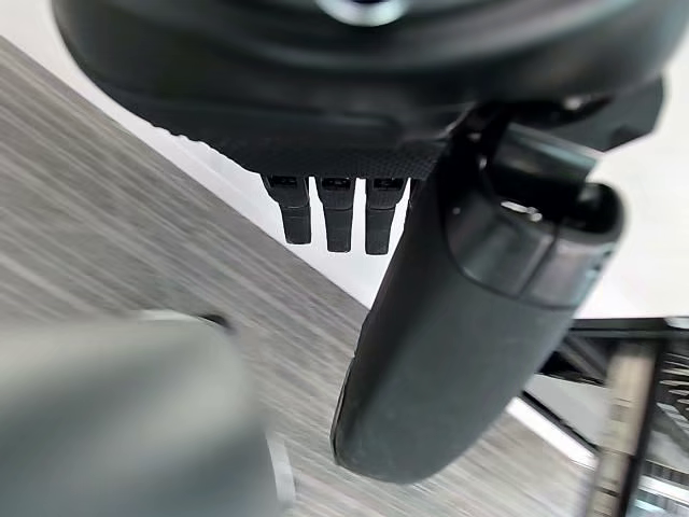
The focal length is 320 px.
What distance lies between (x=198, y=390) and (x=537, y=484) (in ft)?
2.976

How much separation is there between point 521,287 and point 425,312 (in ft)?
0.050

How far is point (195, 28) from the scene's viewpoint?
0.122ft

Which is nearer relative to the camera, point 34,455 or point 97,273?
point 34,455

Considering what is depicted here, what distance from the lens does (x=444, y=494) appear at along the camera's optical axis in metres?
0.666

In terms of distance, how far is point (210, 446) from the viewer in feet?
0.493

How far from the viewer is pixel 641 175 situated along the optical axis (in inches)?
6.88

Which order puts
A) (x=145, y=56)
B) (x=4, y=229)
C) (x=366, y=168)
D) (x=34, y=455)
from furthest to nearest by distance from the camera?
(x=4, y=229), (x=34, y=455), (x=366, y=168), (x=145, y=56)

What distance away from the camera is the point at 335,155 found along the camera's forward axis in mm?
73

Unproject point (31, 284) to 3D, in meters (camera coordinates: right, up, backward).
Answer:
(-0.468, -0.018, -0.453)

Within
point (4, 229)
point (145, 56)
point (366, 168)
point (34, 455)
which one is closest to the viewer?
point (145, 56)

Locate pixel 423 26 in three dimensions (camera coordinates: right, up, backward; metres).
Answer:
(0.007, 0.027, -0.036)

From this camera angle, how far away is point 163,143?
50.1 cm

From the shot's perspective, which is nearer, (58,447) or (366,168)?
(366,168)

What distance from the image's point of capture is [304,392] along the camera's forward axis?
1.901ft

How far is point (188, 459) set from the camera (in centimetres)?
14.3

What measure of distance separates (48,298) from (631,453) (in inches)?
28.50

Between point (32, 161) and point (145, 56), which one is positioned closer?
point (145, 56)

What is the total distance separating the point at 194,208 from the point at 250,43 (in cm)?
58.2

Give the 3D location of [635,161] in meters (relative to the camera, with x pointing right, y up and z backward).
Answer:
(0.146, 0.059, -0.170)

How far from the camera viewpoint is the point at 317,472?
57.0 centimetres

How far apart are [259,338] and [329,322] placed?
13.0 centimetres

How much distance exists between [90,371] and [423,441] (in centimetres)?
14.6
